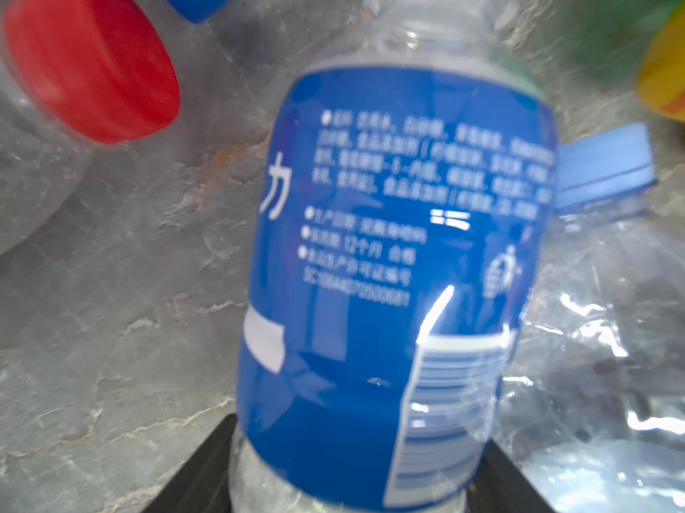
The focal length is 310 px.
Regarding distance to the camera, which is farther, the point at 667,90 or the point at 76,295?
the point at 76,295

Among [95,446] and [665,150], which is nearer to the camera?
[665,150]

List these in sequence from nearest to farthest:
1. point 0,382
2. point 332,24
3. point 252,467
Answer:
point 252,467 → point 332,24 → point 0,382

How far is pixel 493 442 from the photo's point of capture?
78mm

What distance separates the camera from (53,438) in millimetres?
128

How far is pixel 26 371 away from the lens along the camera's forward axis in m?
0.122

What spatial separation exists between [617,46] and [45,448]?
258mm

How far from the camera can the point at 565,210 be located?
81mm

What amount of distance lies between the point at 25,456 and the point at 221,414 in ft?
0.287

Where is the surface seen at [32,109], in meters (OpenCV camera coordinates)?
(-0.070, -0.031, 0.069)

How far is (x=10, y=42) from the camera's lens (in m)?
0.063

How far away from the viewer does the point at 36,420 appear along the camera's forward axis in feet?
0.414

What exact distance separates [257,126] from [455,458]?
0.103 meters

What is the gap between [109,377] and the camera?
0.122 meters

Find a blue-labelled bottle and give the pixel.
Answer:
(390, 283)

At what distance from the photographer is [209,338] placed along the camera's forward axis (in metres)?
0.119

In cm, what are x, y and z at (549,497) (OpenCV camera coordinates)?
(6.3, 6.9, 9.4)

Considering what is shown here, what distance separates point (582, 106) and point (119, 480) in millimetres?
226
